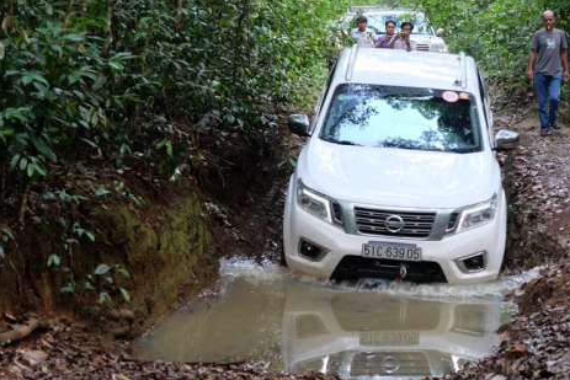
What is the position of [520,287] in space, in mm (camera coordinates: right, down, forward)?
(2264, 936, 7288)

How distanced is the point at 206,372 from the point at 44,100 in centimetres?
228

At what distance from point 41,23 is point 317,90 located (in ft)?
30.1

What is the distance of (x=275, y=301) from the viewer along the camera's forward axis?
23.4 feet

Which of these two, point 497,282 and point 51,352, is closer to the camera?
point 51,352

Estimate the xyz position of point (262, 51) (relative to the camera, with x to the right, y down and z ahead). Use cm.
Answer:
(-30, -194, 1077)

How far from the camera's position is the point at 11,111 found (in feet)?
17.0

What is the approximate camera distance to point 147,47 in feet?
25.3

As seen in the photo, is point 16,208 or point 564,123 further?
point 564,123

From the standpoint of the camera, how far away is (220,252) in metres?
8.54

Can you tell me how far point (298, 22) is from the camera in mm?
12384

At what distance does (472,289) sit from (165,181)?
3304 mm

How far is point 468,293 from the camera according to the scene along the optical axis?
710cm

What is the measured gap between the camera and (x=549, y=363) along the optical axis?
5232mm

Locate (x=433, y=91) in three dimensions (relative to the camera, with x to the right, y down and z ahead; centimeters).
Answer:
(166, -110, 854)

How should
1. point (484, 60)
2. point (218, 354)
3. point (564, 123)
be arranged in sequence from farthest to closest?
point (484, 60) > point (564, 123) > point (218, 354)

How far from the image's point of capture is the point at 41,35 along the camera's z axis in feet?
18.6

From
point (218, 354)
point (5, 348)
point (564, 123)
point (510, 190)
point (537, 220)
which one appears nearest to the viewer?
point (5, 348)

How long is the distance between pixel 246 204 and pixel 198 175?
1.00 m

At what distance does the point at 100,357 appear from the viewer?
18.4ft

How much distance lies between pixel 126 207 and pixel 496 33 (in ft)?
37.0

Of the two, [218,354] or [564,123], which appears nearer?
[218,354]

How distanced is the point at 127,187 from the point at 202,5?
3.31 meters
